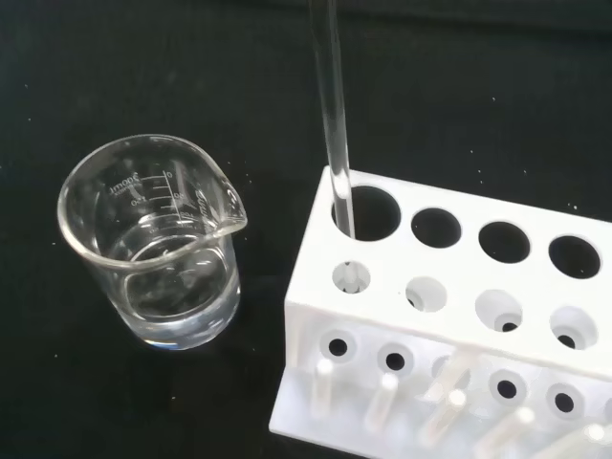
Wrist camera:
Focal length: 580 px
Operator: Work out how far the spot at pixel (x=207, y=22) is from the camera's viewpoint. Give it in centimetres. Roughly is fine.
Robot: Depth: 44 cm.
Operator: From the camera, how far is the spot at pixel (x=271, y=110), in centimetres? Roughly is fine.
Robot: I'd say 40 cm.
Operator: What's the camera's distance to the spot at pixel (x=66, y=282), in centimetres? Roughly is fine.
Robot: Depth: 33 cm.
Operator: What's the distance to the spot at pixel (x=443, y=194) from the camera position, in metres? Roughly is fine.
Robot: 0.26 m.
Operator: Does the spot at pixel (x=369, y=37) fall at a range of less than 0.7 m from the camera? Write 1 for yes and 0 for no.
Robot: 1
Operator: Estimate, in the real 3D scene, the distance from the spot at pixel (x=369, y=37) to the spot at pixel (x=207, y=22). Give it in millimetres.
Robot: Just about 122 mm.
